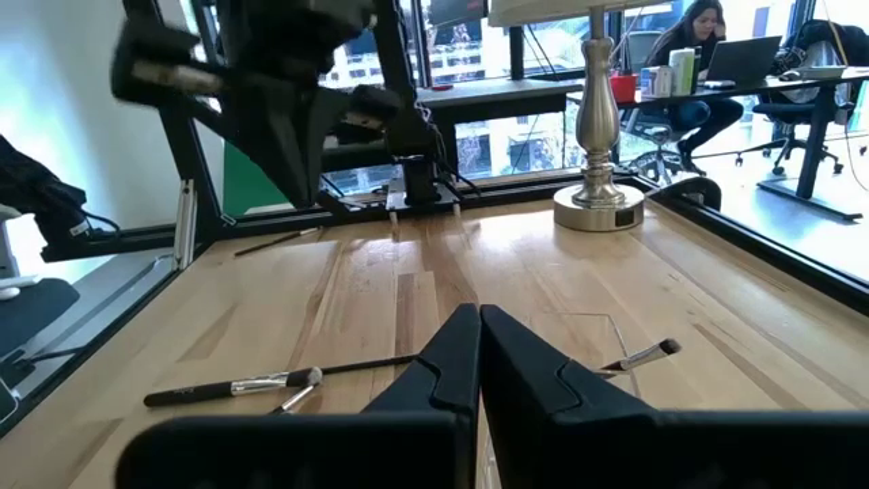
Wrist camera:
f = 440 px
range to the laptop (cm): 253
estimated width of the laptop (cm): 24
est. length of the laptop (cm): 35
